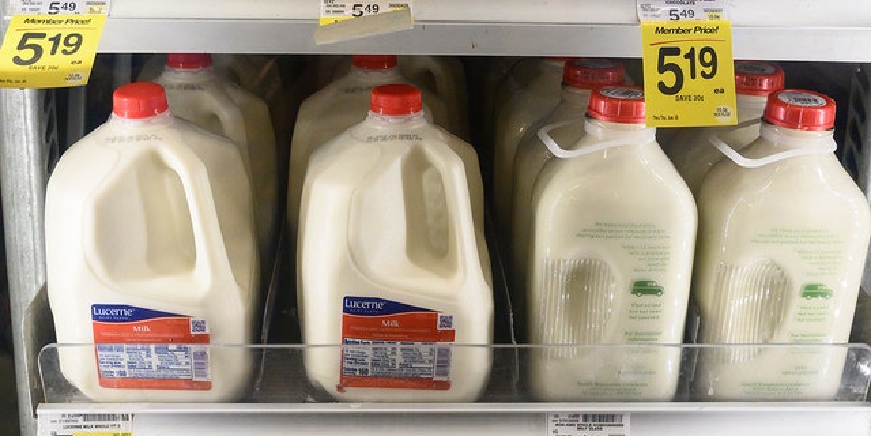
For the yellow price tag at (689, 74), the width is 6.9 cm.
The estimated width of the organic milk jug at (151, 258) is 16.6 cm.
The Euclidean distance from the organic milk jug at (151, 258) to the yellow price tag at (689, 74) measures 45.0 cm.
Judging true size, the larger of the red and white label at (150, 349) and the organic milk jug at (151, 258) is the organic milk jug.
